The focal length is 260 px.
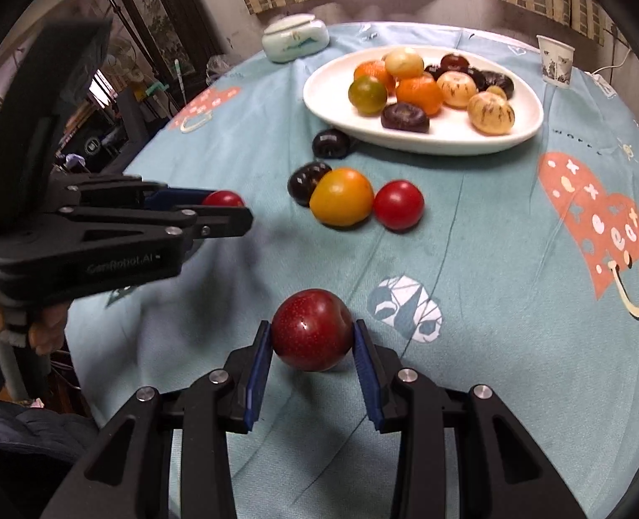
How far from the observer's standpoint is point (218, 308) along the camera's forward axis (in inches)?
6.68

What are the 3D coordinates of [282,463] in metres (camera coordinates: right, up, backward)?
(-0.020, -0.115, -0.110)

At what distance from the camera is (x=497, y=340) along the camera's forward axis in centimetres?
11.4

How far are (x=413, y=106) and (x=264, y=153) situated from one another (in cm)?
15.0

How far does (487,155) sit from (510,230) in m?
0.073

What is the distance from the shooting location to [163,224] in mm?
96

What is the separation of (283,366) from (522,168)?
0.233m

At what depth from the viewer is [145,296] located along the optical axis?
195mm

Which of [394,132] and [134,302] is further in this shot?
[134,302]

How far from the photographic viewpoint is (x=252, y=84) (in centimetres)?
36.1

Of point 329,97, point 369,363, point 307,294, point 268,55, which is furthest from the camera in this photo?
point 268,55

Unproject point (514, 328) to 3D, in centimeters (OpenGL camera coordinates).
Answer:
(11.3, -3.9, -11.3)

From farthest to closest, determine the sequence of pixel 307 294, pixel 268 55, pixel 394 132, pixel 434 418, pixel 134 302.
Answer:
1. pixel 268 55
2. pixel 134 302
3. pixel 394 132
4. pixel 307 294
5. pixel 434 418

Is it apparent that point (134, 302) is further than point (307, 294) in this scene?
Yes

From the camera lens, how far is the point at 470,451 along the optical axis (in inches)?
1.88

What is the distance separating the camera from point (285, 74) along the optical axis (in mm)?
348

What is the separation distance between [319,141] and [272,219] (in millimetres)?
80

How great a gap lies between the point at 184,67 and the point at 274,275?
1752 mm

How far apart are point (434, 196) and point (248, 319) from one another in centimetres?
15.2

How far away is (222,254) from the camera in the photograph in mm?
192

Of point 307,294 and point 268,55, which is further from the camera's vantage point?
point 268,55

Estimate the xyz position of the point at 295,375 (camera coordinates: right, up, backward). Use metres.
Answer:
(-0.014, -0.066, -0.135)

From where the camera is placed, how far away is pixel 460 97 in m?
0.182
